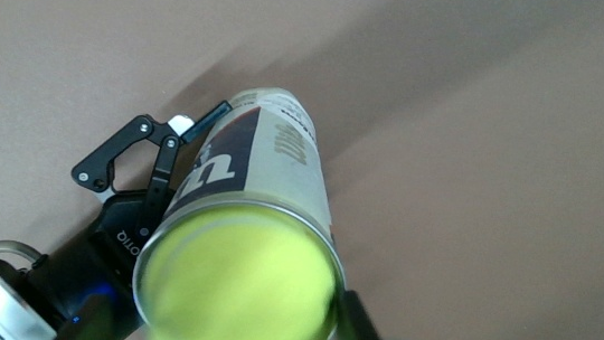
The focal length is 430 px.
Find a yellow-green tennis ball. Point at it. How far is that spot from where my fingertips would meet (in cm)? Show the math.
Where the fingertips would meet: pixel (223, 303), depth ≈ 16.4 cm
Yellow-green tennis ball: pixel (238, 289), depth ≈ 13.6 cm
Forward = object depth − fingertip depth = 13.6 − 16.4 = -2.8 cm
Right of the fingertips ≈ 0.7 cm
Down from the fingertips ≈ -1.5 cm
Straight-line distance = √(forward² + right² + down²) = √((-2.8)² + 0.7² + (-1.5)²) = 3.3 cm
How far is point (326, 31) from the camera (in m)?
0.325
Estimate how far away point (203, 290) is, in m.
0.136
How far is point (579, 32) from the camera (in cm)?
31.4
